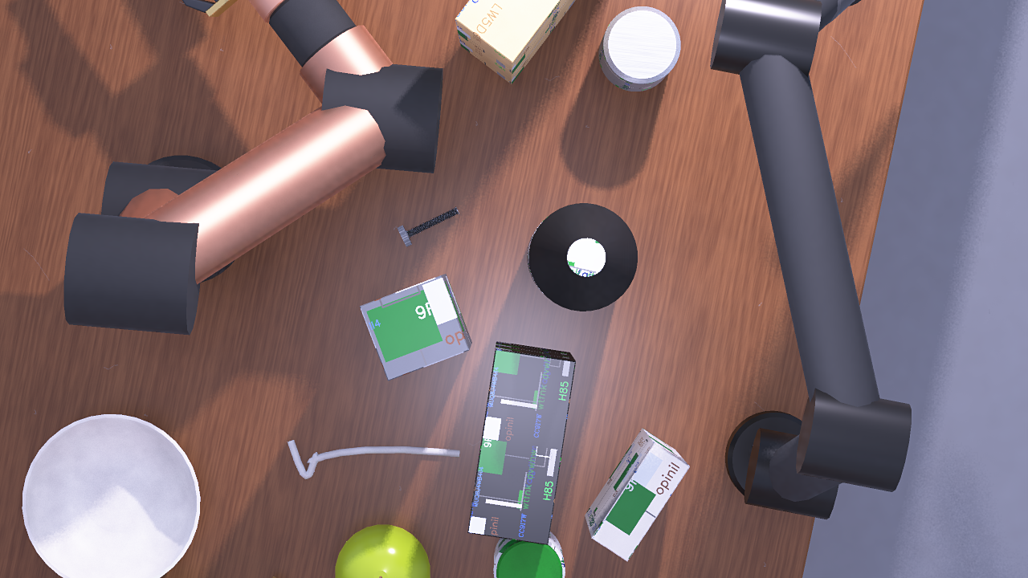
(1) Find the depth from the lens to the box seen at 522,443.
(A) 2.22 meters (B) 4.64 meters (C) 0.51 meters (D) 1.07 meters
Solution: (A)
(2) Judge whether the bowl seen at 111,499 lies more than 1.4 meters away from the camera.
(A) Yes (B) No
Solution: (A)
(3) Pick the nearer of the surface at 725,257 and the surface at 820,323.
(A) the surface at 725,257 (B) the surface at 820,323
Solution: (B)
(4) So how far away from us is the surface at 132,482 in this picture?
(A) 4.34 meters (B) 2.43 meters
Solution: (B)
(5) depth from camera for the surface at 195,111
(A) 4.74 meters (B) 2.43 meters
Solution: (B)
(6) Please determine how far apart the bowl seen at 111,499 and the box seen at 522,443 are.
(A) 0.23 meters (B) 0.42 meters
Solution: (B)
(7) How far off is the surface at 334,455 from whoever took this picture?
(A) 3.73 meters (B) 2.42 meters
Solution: (B)
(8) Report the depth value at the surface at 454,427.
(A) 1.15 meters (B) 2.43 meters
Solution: (B)
